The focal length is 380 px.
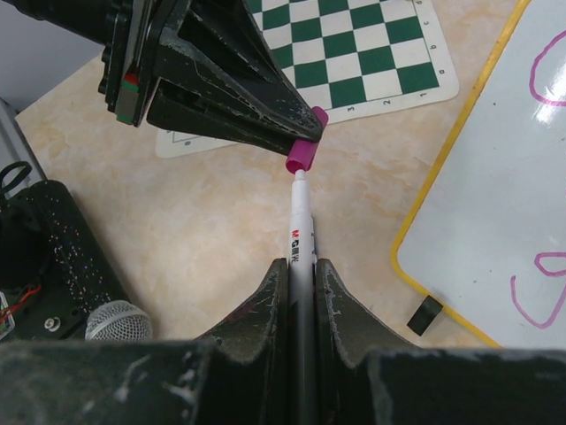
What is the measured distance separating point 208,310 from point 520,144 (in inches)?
10.91

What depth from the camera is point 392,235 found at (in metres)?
0.33

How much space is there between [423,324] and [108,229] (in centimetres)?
33.1

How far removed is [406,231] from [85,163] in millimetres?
390

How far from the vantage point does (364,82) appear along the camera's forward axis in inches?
15.95

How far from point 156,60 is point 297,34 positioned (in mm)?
351

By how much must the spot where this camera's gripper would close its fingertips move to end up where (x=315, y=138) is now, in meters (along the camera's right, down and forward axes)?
(0.007, -0.058, 0.040)

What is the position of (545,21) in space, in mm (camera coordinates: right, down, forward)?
(136, -99, 186)

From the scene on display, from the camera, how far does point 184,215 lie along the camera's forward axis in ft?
1.32

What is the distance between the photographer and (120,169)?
456mm

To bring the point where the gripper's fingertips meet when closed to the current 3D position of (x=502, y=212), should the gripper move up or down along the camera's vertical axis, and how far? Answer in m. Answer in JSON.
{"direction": "up", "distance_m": 0.021}

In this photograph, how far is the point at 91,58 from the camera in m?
0.62

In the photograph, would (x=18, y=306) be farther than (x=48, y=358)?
Yes

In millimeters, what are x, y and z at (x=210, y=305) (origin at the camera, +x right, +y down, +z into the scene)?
(-65, 83, 350)

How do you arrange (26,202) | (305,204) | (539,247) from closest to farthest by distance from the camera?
(305,204)
(539,247)
(26,202)

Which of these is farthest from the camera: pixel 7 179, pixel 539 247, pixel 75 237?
pixel 7 179

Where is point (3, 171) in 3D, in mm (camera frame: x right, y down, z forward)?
(-327, -48, 476)

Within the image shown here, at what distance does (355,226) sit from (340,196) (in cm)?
3.5

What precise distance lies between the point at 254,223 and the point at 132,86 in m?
0.21

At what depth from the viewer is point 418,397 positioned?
0.03 meters

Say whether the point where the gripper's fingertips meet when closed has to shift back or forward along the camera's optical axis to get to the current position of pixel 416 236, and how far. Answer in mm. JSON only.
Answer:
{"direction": "forward", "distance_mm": 123}

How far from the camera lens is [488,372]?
31 mm

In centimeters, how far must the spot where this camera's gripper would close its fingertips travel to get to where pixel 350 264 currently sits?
18.6

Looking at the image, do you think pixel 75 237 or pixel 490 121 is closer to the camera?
pixel 490 121

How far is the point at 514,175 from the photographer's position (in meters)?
0.21

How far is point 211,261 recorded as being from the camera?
0.37 m

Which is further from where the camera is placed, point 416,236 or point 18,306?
point 18,306
